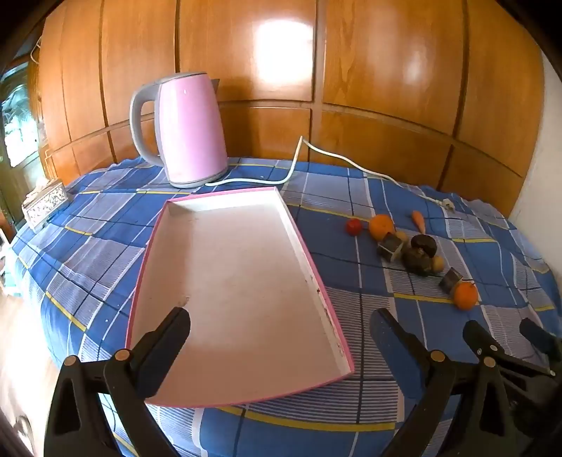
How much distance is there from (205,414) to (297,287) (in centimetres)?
16.2

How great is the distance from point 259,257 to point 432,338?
23.3 cm

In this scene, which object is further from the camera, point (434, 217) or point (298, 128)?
point (298, 128)

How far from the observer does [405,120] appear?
40.2cm

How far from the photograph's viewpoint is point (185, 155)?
37.4cm

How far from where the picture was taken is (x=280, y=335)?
7.50 inches

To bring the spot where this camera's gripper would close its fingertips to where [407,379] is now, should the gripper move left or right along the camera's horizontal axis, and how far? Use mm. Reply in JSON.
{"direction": "right", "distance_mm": 49}

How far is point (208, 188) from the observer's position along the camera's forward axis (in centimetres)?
40.8

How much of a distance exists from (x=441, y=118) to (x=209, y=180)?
23.42 inches

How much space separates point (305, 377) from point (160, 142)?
18.21 inches

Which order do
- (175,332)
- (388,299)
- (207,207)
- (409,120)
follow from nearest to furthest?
1. (175,332)
2. (388,299)
3. (207,207)
4. (409,120)

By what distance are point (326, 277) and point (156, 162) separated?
0.404 m

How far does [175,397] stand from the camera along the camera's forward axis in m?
0.136

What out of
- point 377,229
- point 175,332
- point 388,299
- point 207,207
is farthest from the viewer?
point 207,207

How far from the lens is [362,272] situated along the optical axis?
0.263m

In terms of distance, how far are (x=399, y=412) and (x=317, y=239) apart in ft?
0.798

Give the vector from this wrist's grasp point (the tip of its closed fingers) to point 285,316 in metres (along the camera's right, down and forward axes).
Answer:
(0.007, 0.036, 0.075)

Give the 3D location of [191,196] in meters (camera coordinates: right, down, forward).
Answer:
(-0.143, -0.080, 0.329)

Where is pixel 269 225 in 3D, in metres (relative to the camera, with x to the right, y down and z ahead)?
(-0.013, -0.029, 0.316)

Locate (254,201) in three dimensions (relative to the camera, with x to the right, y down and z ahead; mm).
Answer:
(-41, -72, 354)

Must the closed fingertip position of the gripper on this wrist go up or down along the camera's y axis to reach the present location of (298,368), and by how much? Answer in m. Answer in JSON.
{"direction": "down", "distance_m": 0.073}

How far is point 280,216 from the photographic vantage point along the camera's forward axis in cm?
33.0

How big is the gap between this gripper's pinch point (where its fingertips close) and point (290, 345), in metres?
0.078

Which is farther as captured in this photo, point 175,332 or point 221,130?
point 221,130

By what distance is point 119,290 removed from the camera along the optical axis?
0.218m

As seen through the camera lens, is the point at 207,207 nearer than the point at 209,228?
No

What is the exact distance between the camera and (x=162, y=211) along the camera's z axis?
0.296 metres
